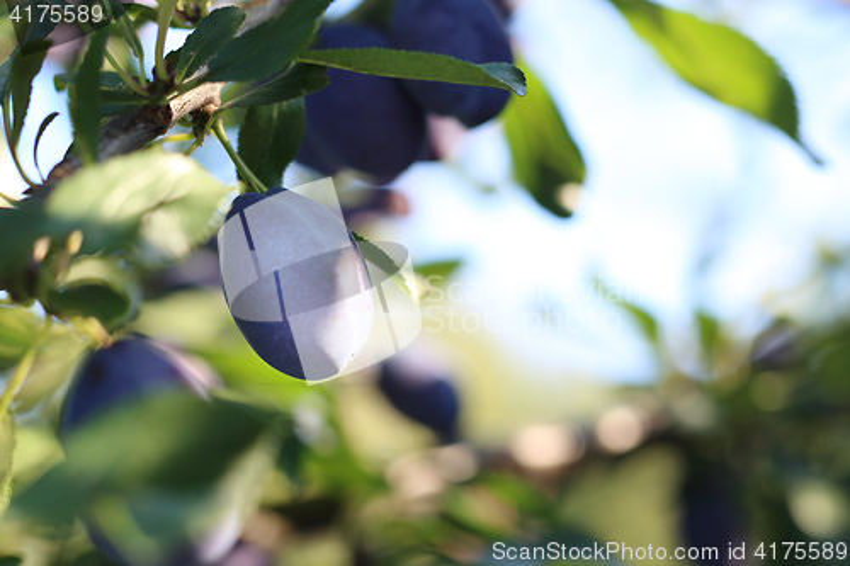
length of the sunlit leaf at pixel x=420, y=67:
48 mm
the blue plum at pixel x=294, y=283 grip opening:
30 mm
